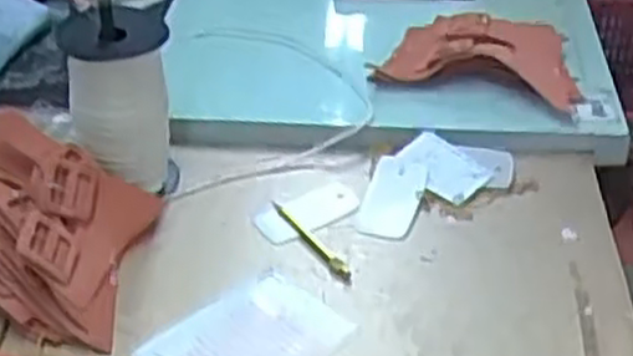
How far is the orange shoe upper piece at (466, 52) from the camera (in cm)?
112.3
